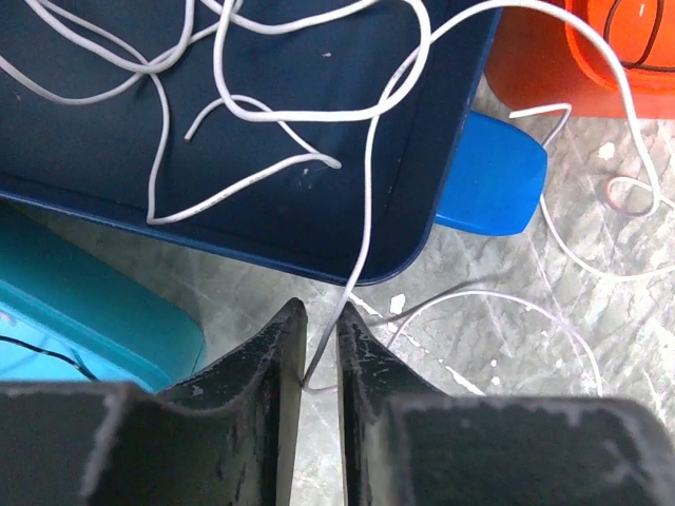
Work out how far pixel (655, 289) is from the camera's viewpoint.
It's roughly 0.209m from the lens.
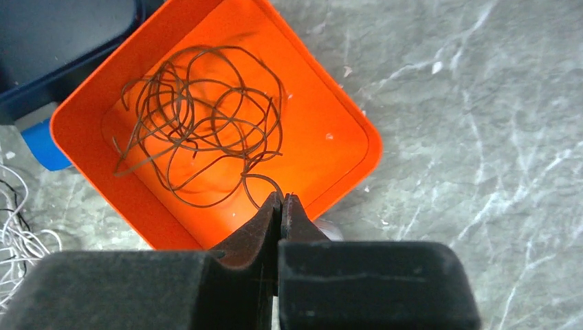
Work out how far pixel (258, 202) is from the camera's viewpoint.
It's roughly 0.274m from the lens.
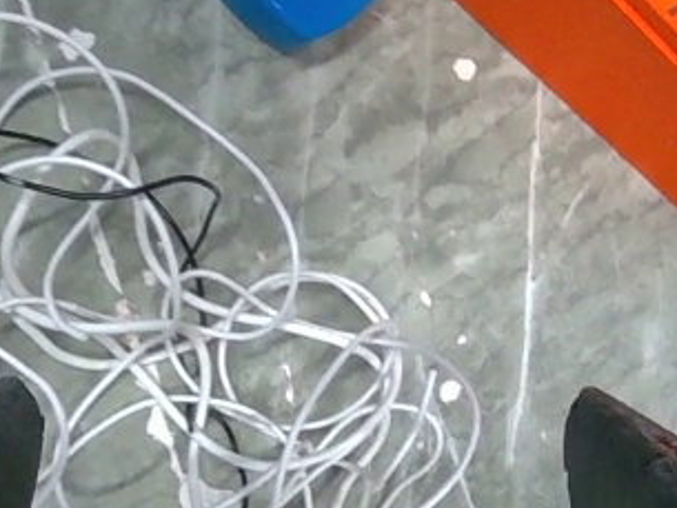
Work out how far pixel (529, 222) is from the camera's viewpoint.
It's roughly 0.295m from the lens.
